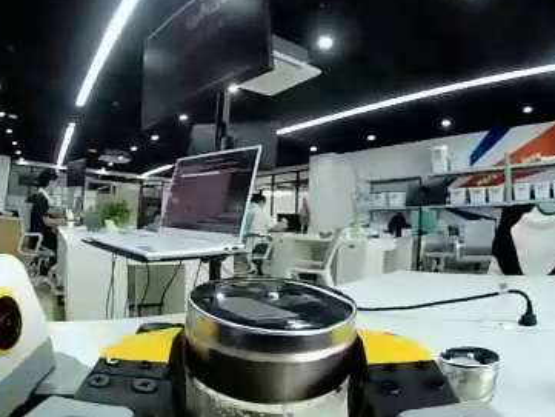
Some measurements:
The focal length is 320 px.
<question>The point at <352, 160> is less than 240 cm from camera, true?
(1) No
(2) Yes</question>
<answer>(1)</answer>
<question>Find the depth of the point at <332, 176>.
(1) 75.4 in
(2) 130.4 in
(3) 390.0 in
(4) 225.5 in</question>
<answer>(4)</answer>
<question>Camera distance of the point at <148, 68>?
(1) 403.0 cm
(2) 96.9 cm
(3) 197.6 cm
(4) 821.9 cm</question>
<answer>(2)</answer>
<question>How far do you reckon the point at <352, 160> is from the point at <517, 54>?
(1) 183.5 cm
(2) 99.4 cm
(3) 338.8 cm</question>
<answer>(3)</answer>
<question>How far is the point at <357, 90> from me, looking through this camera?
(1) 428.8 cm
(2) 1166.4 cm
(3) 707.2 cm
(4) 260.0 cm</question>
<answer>(1)</answer>
